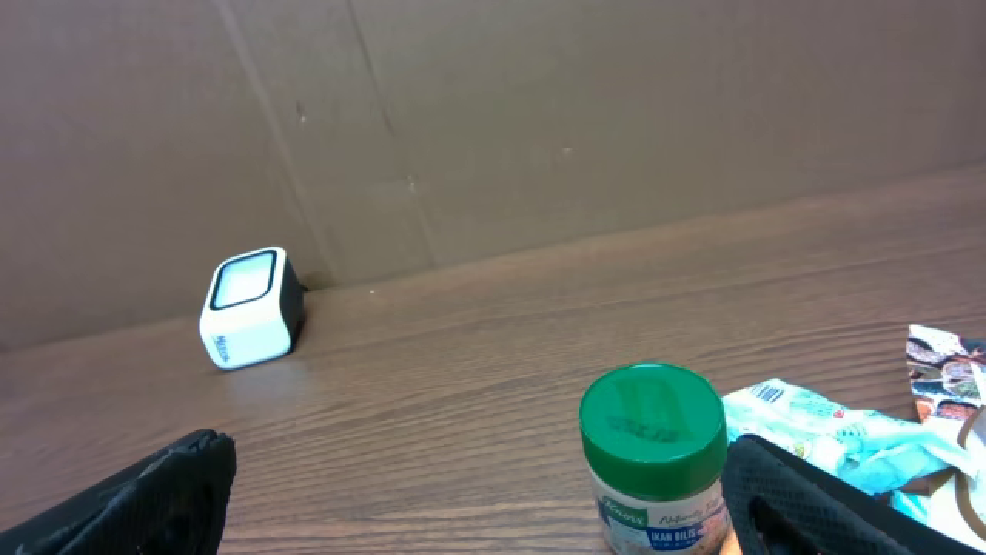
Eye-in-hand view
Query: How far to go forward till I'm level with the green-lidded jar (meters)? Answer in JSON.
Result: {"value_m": 0.108}
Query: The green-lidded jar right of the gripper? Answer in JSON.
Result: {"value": true}
